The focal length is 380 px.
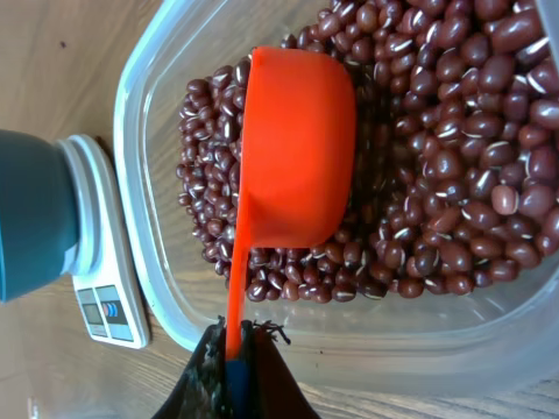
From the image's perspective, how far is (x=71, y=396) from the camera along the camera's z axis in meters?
0.60

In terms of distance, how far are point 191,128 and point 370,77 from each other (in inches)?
2.92

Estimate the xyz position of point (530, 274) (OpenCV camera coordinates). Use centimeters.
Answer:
(5.9, 1.5, 9.5)

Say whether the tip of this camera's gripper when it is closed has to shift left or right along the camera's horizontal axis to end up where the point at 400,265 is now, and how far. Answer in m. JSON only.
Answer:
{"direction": "right", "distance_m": 0.041}

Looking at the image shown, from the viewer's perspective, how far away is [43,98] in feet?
1.75

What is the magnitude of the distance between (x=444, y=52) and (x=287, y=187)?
0.05 metres

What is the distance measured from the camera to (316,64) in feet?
0.34

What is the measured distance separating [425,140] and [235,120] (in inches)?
2.52

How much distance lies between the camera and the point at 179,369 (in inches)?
11.93

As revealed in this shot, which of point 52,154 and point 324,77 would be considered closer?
point 324,77

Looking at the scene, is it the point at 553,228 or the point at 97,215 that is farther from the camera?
the point at 97,215

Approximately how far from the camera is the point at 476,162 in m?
0.09

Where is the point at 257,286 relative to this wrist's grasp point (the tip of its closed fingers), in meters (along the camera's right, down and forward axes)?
(0.000, -0.005, 0.049)

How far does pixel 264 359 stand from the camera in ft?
0.24

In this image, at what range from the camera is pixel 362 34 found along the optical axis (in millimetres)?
112

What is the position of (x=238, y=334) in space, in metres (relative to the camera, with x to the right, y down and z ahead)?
(-0.009, 0.026, 0.079)

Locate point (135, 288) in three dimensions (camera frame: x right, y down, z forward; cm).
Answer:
(-13.1, 7.1, 33.4)

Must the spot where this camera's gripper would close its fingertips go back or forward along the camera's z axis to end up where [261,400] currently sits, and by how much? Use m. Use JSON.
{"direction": "back", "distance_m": 0.035}

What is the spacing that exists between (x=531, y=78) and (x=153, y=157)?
0.27 meters

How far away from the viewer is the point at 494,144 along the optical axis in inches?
3.49

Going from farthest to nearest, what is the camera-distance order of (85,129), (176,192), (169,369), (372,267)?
1. (85,129)
2. (169,369)
3. (176,192)
4. (372,267)

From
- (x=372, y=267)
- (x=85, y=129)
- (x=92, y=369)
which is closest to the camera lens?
(x=372, y=267)

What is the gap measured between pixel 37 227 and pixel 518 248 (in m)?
0.32

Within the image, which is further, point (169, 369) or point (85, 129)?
point (85, 129)

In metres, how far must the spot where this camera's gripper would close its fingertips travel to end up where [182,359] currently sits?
0.23

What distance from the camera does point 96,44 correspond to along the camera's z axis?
0.36m
